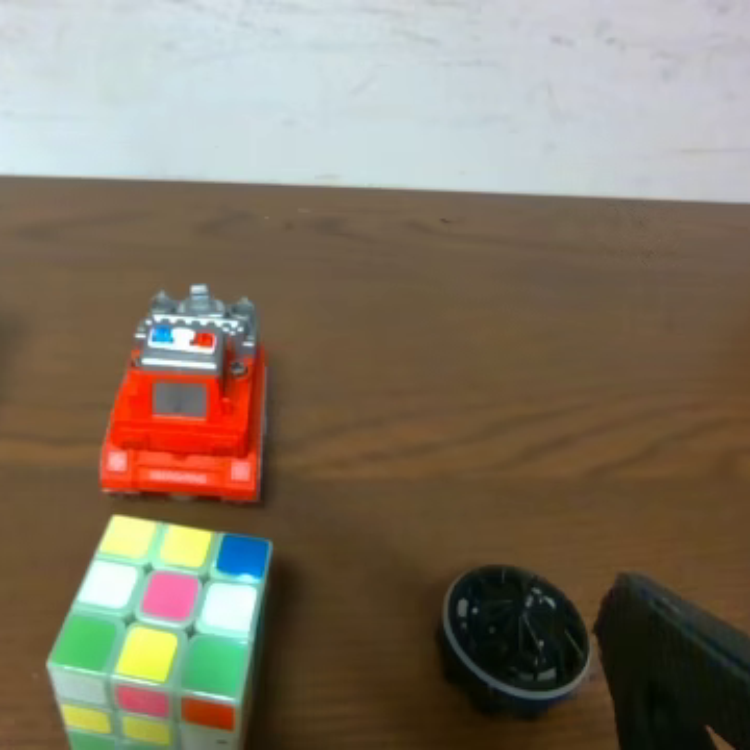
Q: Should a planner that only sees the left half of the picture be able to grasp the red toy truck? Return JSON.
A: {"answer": "yes"}
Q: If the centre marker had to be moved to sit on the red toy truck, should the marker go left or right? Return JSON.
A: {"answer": "left"}
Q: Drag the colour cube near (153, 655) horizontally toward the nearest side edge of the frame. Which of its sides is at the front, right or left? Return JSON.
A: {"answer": "left"}
